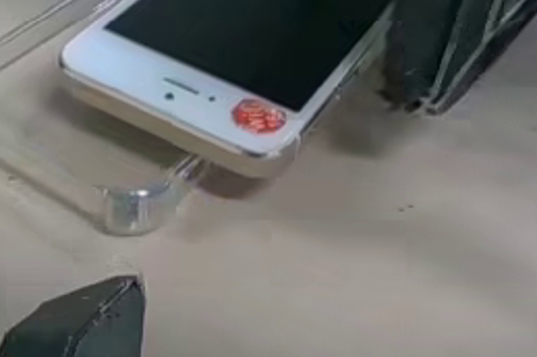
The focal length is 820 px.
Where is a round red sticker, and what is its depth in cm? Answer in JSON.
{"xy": [256, 117], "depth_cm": 17.1}
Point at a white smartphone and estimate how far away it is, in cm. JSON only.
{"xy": [222, 57], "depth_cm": 18.4}
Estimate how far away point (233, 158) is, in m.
0.168
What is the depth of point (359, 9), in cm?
20.4
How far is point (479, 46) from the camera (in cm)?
16.7
